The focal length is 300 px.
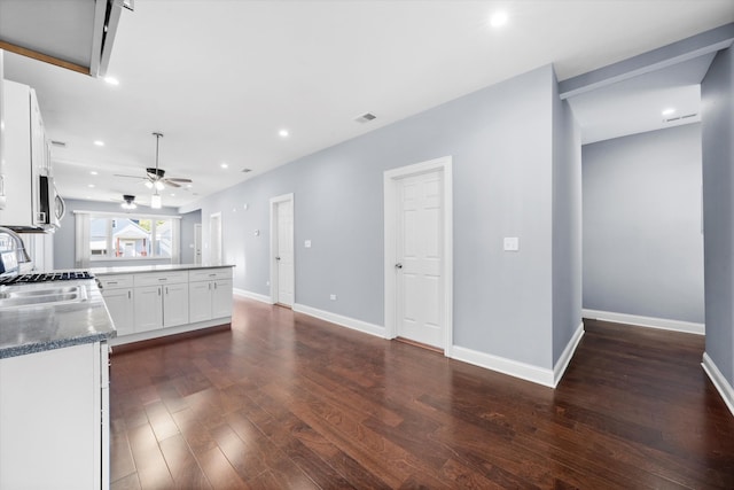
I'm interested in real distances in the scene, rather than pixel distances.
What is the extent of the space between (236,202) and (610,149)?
7.42 m

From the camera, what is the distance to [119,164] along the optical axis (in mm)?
5523

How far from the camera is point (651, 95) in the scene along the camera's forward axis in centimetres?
306

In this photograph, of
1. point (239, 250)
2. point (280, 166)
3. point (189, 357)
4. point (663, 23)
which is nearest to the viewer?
point (663, 23)

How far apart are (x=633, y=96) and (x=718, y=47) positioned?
3.12ft

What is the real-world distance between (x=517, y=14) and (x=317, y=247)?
375 centimetres

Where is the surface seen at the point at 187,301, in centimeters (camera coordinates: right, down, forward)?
(-246, 77, 405)

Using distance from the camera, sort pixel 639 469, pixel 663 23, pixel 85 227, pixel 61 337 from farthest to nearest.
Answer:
pixel 85 227 → pixel 663 23 → pixel 639 469 → pixel 61 337

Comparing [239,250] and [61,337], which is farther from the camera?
[239,250]

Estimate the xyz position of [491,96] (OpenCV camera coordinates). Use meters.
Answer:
(1.19, -1.42, 2.83)

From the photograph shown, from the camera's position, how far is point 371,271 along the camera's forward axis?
3.96 metres

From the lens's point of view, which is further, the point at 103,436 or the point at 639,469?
the point at 639,469

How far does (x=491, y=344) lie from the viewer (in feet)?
9.32

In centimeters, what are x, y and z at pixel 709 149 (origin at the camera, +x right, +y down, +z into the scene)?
(297, -83, 257)

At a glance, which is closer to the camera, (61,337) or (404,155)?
(61,337)

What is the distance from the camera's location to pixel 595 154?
4.54 m

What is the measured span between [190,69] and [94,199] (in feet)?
31.9

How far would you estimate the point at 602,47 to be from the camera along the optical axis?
7.65 ft

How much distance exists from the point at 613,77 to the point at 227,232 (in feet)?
25.4

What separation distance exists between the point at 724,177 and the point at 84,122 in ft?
21.3

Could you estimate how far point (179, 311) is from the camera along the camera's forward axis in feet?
13.0

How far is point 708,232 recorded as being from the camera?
8.70ft

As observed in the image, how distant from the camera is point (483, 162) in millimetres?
2887
